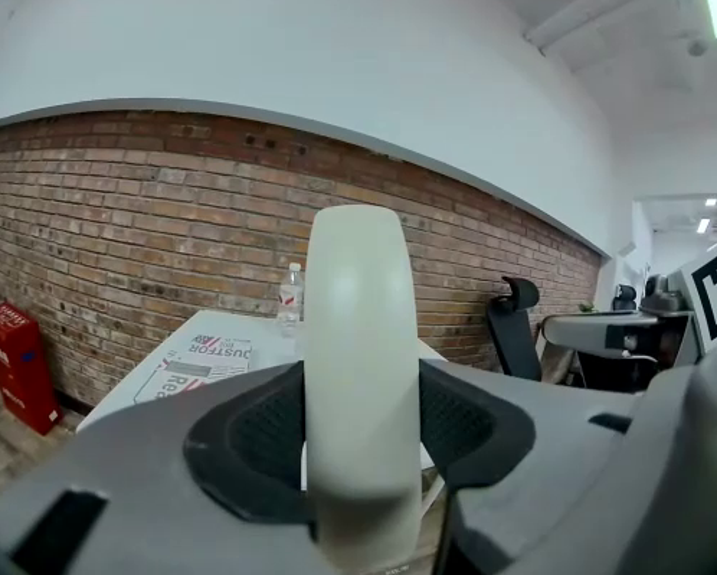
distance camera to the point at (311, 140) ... 27 inches
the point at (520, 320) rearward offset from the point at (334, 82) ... 20 inches
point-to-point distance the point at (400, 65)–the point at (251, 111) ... 23 inches
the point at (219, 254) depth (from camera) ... 27 inches
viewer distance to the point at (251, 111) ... 20 inches
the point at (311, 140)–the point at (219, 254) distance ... 21 inches
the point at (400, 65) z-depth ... 22 inches
